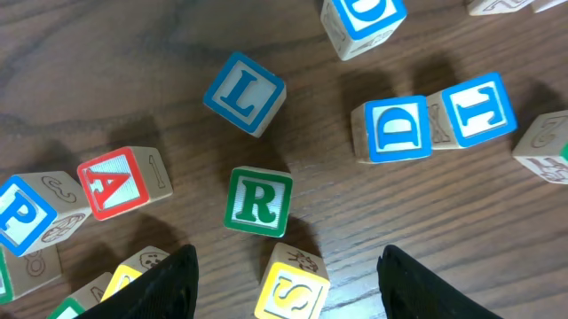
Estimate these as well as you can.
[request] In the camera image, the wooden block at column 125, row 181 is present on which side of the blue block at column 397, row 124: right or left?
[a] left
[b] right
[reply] a
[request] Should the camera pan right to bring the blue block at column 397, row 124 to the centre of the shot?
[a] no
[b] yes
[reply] b
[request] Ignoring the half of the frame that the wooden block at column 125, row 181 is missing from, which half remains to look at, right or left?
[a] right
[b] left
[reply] b
